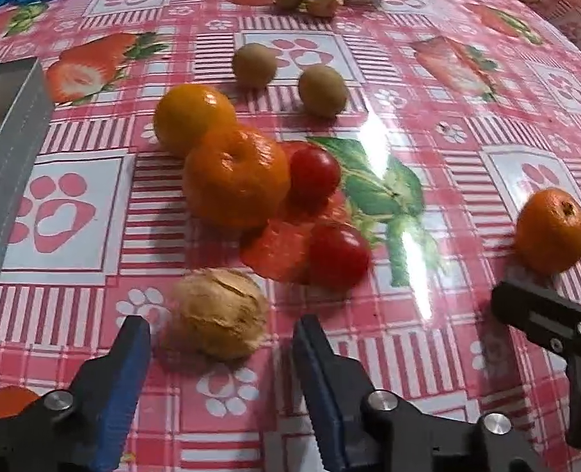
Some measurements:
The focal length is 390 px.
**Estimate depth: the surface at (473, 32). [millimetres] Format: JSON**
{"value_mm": 302}

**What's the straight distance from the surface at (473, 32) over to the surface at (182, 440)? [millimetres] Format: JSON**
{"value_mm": 376}

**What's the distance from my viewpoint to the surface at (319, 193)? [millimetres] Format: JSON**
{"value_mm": 157}

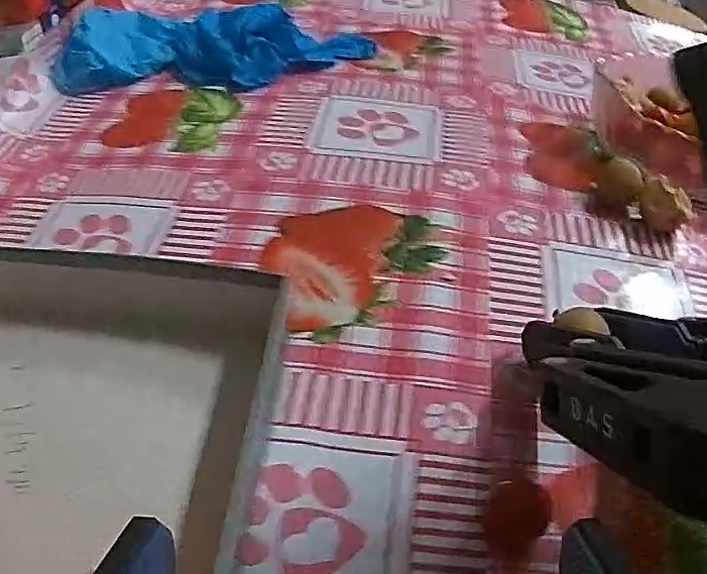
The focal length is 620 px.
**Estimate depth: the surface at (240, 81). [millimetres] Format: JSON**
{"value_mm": 396}

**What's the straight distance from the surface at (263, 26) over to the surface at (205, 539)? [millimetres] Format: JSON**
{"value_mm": 354}

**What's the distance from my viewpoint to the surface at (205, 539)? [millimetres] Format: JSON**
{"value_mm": 182}

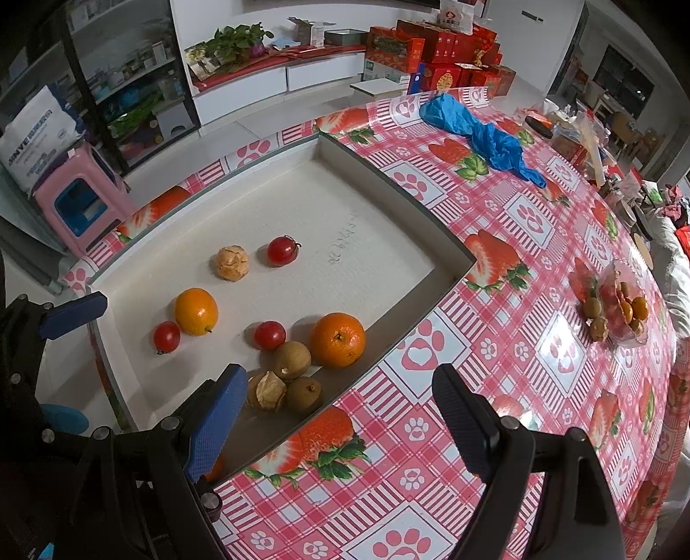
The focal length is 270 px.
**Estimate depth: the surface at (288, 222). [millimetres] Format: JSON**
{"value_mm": 244}

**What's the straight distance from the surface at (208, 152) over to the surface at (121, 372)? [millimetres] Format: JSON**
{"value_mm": 1291}

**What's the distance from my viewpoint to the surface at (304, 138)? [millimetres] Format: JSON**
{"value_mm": 255}

